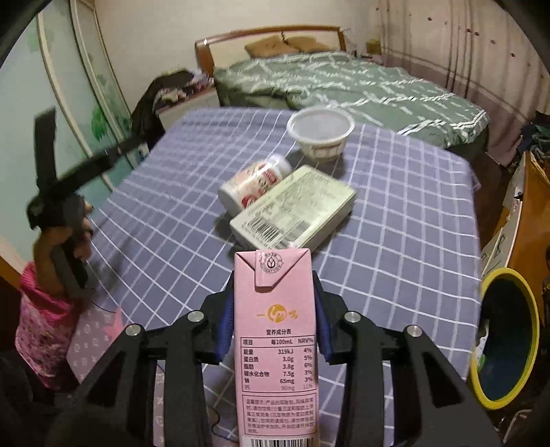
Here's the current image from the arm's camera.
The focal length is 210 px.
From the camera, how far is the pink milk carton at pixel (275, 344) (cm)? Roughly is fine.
8
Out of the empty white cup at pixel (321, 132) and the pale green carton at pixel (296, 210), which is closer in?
pale green carton
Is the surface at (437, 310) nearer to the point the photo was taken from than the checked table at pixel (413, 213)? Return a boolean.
true
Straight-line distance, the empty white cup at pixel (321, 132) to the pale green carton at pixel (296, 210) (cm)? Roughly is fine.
17
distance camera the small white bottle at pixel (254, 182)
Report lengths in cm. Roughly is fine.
22
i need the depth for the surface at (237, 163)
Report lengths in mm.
324
